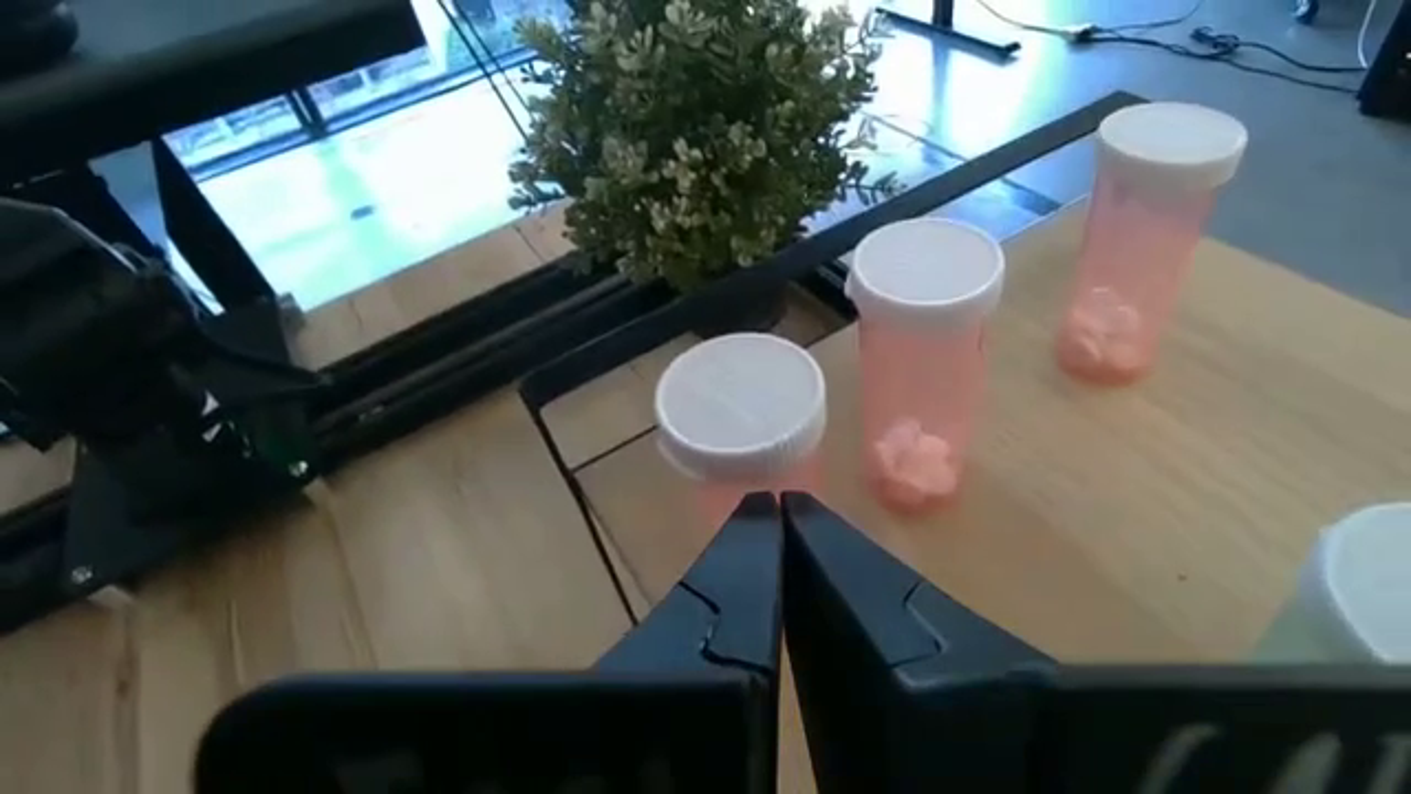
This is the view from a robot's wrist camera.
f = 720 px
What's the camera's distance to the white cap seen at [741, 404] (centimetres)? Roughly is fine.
11
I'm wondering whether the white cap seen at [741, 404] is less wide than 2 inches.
Yes
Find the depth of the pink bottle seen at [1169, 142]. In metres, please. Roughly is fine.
0.14
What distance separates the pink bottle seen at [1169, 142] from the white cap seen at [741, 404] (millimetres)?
106
